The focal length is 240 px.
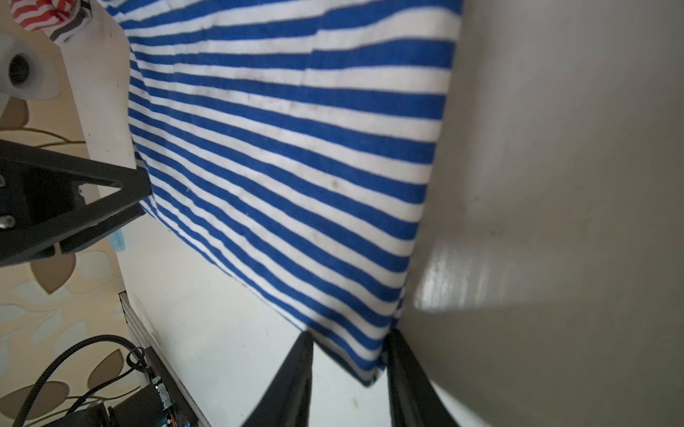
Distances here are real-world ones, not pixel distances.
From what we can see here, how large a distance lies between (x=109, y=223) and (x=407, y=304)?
8.75 inches

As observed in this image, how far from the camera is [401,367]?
7.2 centimetres

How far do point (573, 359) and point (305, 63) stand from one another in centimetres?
10.3

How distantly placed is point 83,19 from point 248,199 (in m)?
0.340

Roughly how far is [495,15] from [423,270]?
67 mm

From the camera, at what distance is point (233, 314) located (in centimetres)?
18.5

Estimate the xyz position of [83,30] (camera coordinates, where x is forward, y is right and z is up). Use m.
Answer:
(0.282, -0.315, 0.197)

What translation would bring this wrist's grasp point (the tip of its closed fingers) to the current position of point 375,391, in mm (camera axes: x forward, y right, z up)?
(14, 13, -27)

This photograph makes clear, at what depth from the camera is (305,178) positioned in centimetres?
7.9

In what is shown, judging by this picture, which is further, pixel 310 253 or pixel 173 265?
pixel 173 265

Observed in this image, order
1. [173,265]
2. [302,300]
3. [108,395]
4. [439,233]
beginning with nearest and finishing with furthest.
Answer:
[439,233] < [302,300] < [173,265] < [108,395]

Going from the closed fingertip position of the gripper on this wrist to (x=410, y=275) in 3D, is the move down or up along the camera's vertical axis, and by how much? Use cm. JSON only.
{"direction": "up", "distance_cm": 2.8}

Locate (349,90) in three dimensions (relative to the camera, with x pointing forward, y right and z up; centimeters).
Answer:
(6.0, 0.0, 2.8)

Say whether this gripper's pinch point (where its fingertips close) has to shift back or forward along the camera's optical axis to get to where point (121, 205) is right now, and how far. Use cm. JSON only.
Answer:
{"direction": "forward", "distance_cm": 5.1}

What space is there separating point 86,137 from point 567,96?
63.6 centimetres

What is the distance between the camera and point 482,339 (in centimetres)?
7.5

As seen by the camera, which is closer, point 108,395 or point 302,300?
point 302,300

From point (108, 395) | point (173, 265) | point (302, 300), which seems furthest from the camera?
point (108, 395)

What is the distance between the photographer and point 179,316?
0.947 feet

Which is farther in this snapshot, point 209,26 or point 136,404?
point 136,404

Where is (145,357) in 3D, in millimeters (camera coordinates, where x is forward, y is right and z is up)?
(445, -382, -261)

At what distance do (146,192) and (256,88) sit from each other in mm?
124

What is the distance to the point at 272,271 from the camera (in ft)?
0.342

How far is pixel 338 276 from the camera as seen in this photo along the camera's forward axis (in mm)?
86

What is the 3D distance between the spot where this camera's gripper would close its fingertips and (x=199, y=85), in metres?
0.121

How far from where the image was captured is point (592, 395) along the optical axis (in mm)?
61

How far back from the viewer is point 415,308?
0.087 meters
